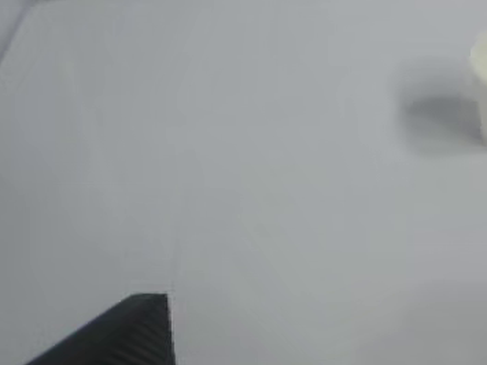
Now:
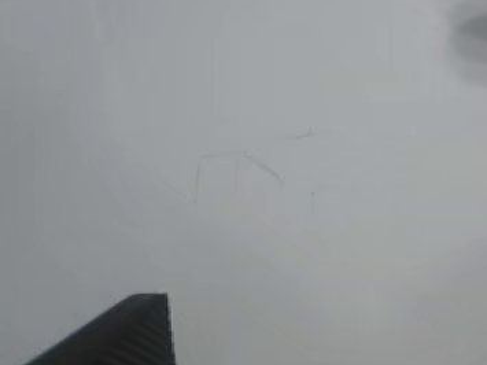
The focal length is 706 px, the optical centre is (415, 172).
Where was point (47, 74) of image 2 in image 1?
[38, 161]
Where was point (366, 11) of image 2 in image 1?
[324, 98]
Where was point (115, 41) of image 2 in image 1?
[100, 130]
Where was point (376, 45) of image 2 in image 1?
[333, 127]
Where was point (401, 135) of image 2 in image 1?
[356, 203]
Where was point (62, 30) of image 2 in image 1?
[51, 121]
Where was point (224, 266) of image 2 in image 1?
[202, 323]
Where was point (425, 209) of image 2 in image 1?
[378, 266]
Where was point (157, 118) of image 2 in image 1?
[139, 196]
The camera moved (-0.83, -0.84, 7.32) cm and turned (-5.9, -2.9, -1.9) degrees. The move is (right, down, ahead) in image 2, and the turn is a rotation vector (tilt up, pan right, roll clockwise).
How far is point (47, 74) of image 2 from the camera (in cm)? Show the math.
In image 1: (38, 161)
Lens distortion: small
With the camera's turn undone = (38, 161) rotated by (5.9, 2.9, 1.9) degrees = (82, 77)
Disparity in x = 82 − 47 = 35 px
Pixels from centre = 82 − 415 = -333 px
Depth = (focal length × move right − pixels from centre × move ahead) ÷ disparity = (706 × (-0.83) − (-333) × 7.32) ÷ 35 = (-585.98 − (-2437.56)) ÷ 35 = 1851.58 ÷ 35 = 52.9 cm
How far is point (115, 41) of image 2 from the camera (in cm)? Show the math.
In image 1: (100, 130)
Lens distortion: small
With the camera's turn undone = (100, 130) rotated by (5.9, 2.9, 1.9) degrees = (141, 48)
Disparity in x = 141 − 115 = 26 px
Pixels from centre = 141 − 415 = -274 px
Depth = (focal length × move right − pixels from centre × move ahead) ÷ disparity = (706 × (-0.83) − (-274) × 7.32) ÷ 26 = (-585.98 − (-2005.68)) ÷ 26 = 1419.7 ÷ 26 = 54.6 cm
